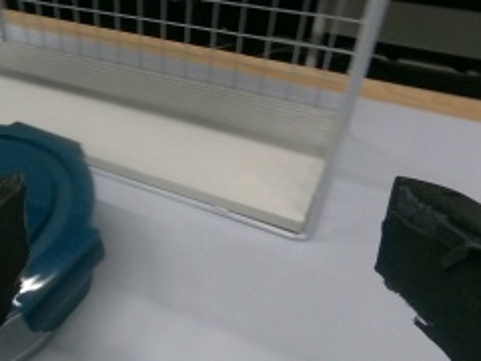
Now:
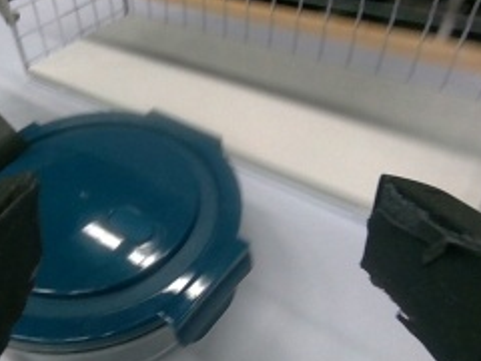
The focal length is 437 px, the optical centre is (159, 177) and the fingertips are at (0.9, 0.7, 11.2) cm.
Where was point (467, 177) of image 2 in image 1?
[305, 171]
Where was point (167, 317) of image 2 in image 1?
[19, 305]
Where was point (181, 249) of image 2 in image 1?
[34, 242]
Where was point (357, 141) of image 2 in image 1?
[215, 146]
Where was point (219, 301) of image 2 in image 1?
[71, 288]
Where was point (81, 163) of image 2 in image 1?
out of view
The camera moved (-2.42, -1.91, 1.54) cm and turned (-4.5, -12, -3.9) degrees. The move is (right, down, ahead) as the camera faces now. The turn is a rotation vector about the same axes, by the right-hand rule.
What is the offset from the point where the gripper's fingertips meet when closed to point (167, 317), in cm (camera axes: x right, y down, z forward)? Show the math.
In image 1: (19, 305)
Lens distortion: small
Corrected for the turn = (19, 305) rotated by (4.5, 12, 3.9) degrees = (110, 258)
Shift in y = 258 - 317 = -59 px
Pixels from centre = 258 - 177 = 81 px
Depth = (focal length * move down - pixels from centre * move ahead) / shift = (437 * (-1.91) - 81 * 1.54) / (-59) = (-834.67 - 124.74) / (-59) = -959.41 / (-59) = 16.3 cm
Right of the camera = (x - centre x) * depth / focal length = (167 - 159) * 16.3 / 437 = 0.3 cm
Down from the camera = (y - centre y) * depth / focal length = (317 - 177) * 16.3 / 437 = 5.2 cm
From the fingertips = (right, down, depth) - fingertips = (0.3, 5.2, 16.3) - (0.9, 0.7, 11.2) = (-0.6, 4.5, 5.1) cm
Is that point where the fingertips would close? no
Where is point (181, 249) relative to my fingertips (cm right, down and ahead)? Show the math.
In image 1: (34, 242)
Lens distortion: small
Corrected for the turn = (34, 242) rotated by (4.5, 12, 3.9) degrees = (127, 200)
Shift in x = 127 - 181 = -54 px
Pixels from centre = 127 - 159 = -32 px
Depth = (focal length * move right - pixels from centre * move ahead) / shift = (437 * (-2.42) - (-32) * 1.54) / (-54) = (-1057.54 - (-49.28)) / (-54) = -1008.26 / (-54) = 18.7 cm
Right of the camera = (x - centre x) * depth / focal length = (181 - 159) * 18.7 / 437 = 0.9 cm
Down from the camera = (y - centre y) * depth / focal length = (249 - 177) * 18.7 / 437 = 3.1 cm
From the fingertips = (right, down, depth) - fingertips = (0.9, 3.1, 18.7) - (0.9, 0.7, 11.2) = (0.0, 2.4, 7.5) cm
Is that point where the fingertips would close? no
